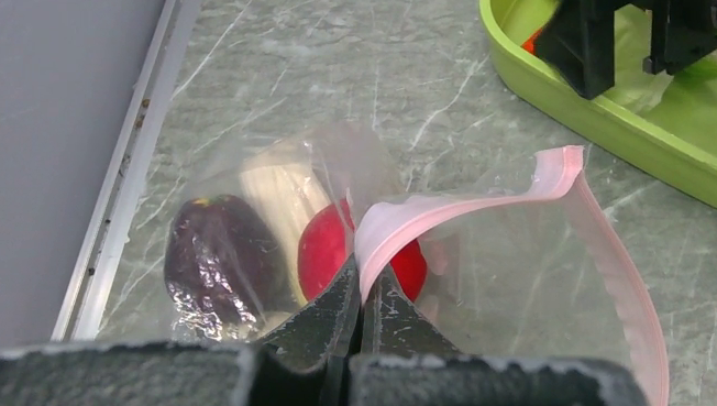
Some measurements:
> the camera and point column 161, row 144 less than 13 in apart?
No
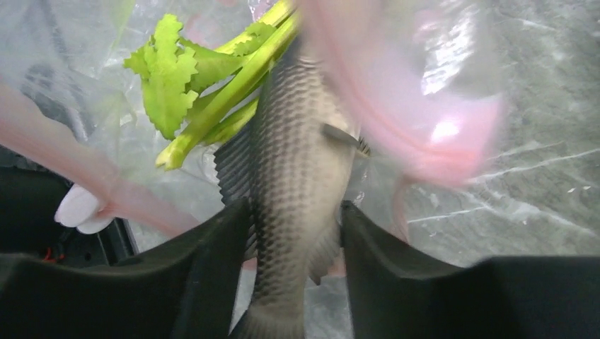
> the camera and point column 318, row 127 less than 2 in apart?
No
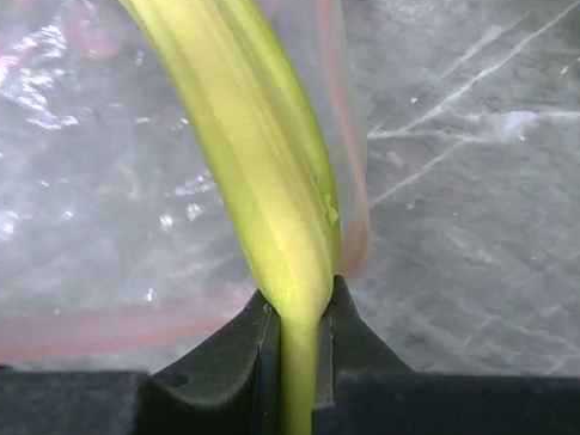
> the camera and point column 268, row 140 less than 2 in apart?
No
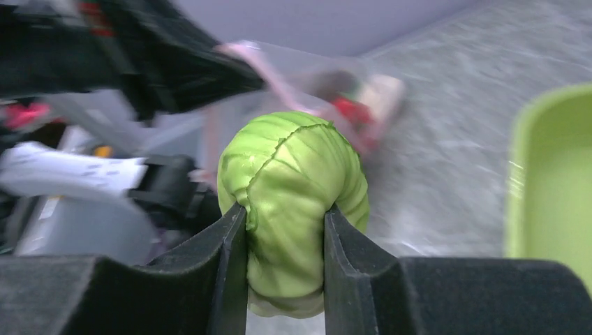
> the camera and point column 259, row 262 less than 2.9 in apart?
No
